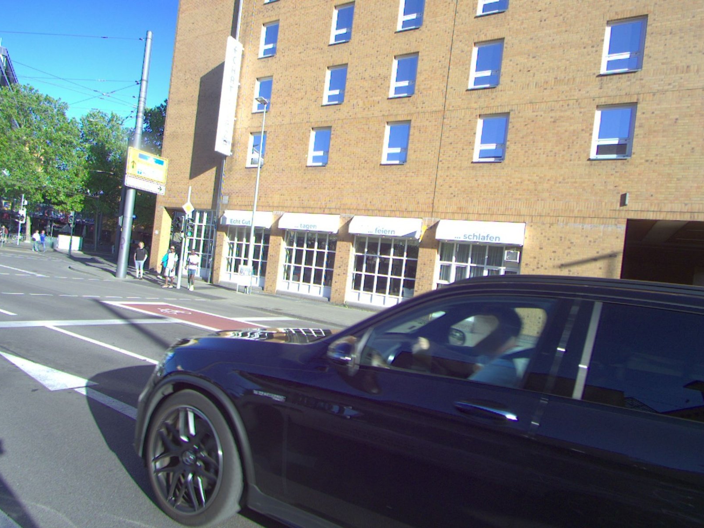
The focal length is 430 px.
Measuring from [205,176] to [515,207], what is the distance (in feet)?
53.9

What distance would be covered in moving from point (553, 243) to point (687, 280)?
17410mm

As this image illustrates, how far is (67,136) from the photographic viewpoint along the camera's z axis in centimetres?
5881

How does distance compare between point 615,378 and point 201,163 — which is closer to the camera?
point 615,378

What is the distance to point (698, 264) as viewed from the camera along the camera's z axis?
25925mm

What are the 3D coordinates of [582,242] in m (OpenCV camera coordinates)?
(7.72, -0.69, 15.10)

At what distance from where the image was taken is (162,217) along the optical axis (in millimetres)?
25537

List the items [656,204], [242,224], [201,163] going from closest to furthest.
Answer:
[656,204] → [242,224] → [201,163]

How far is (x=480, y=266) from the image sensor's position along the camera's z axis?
16803 mm

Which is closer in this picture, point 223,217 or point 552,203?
point 552,203

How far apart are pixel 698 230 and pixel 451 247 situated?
324 inches

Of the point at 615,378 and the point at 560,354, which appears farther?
the point at 615,378

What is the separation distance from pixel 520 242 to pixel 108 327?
13.2m

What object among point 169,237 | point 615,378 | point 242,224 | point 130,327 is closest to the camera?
point 615,378

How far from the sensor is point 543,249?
1564 centimetres

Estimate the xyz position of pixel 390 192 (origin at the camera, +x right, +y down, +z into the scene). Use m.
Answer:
(1.62, -2.91, 18.51)

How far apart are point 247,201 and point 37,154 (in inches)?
1896

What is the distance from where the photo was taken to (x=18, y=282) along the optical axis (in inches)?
535

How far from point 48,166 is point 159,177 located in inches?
1980

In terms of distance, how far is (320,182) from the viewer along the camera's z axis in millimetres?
20232

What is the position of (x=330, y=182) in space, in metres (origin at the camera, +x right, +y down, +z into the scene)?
(-1.01, -3.59, 19.99)

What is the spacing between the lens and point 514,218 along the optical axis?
1615 cm

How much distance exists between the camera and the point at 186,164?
24.8 metres
